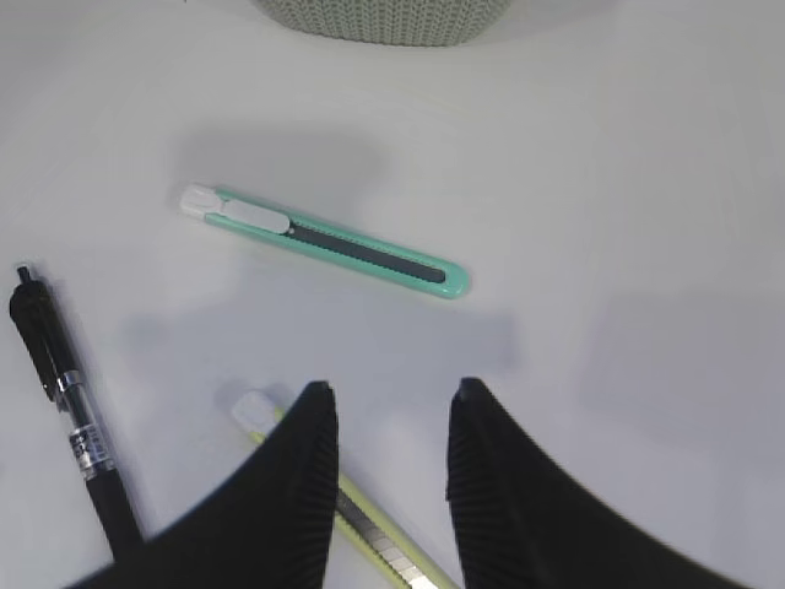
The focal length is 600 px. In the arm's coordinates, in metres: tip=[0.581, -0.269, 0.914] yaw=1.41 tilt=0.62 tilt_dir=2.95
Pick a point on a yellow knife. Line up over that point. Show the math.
Yellow knife: pixel (369, 528)
Where the gripper would land: (376, 392)
Offset right in the image ≈ -0.003 m
Offset up in the image ≈ -0.050 m
Image right, in the arm's axes = (cos(yaw), sin(yaw)) = (cos(1.41), sin(1.41)) = (0.160, 0.987)
Image up, in the arm's axes = (-sin(yaw), cos(yaw)) = (-0.987, 0.160)
Move = offset right × image right + offset up × image up = -0.003 × (0.160, 0.987) + (-0.050) × (-0.987, 0.160) = (0.049, -0.011) m
Target = tip + move = (0.581, -0.269) + (0.049, -0.011) = (0.630, -0.280) m
Length of the move = √(0.049² + (-0.011)²) = 0.050 m
Lined up already (within 0.02 m)? 0.050 ≥ 0.02, so no
